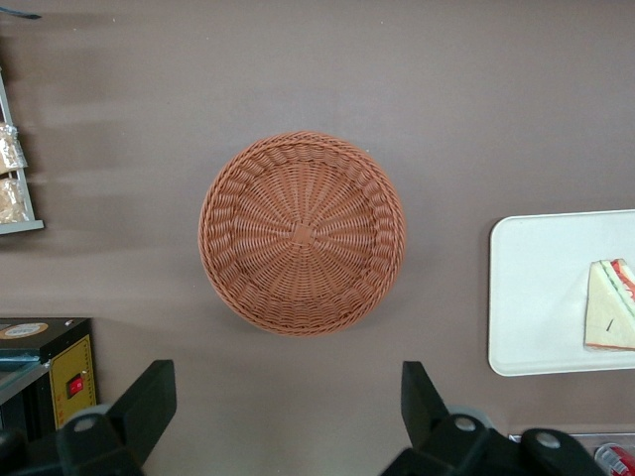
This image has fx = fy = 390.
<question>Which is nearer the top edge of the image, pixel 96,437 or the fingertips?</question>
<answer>the fingertips</answer>
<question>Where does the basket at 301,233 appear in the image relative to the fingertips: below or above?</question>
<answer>above</answer>
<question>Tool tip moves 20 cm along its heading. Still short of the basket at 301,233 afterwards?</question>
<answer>yes</answer>
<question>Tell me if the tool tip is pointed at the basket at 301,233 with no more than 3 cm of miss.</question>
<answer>yes</answer>
